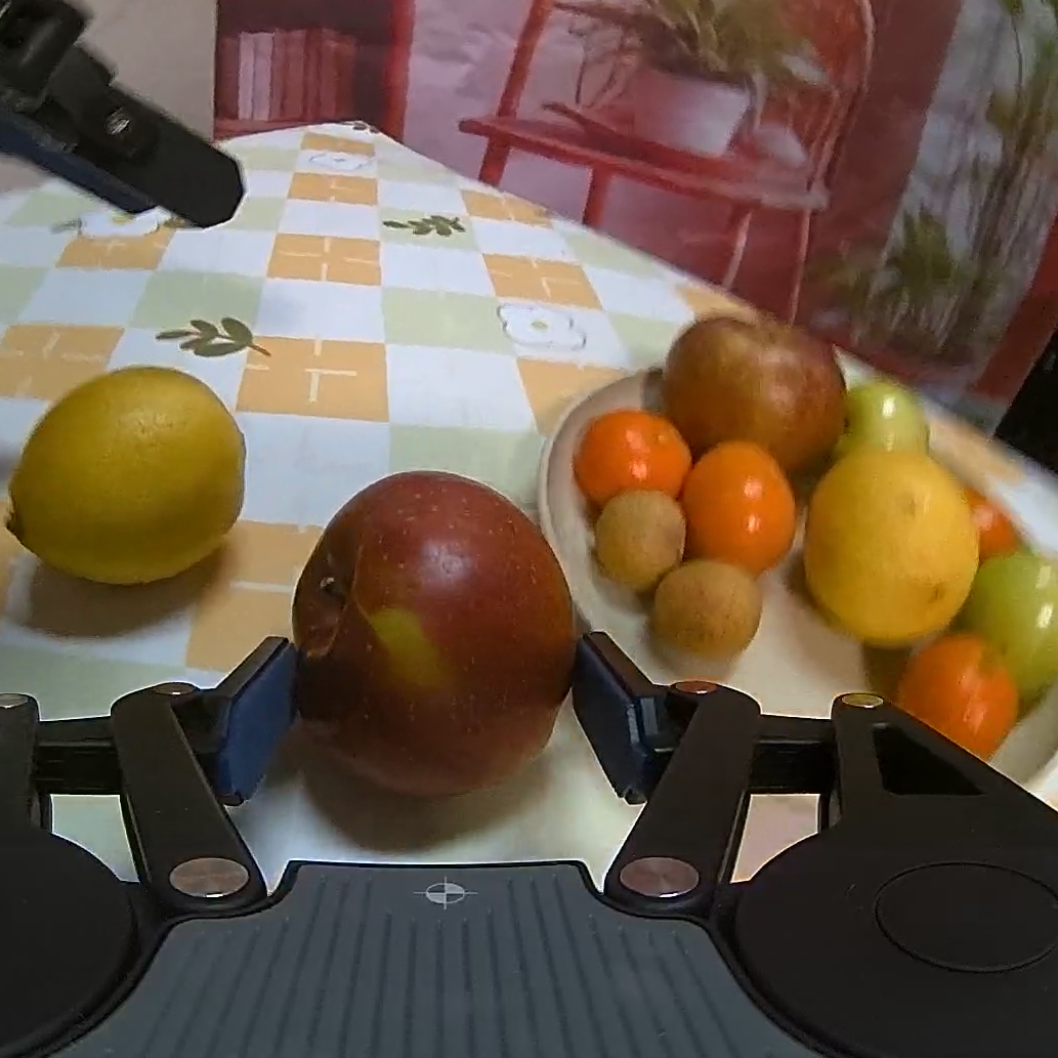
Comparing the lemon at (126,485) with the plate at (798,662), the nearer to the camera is the lemon.
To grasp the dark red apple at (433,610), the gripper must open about 5.0 centimetres.
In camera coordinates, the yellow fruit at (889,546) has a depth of 17.8 centimetres.
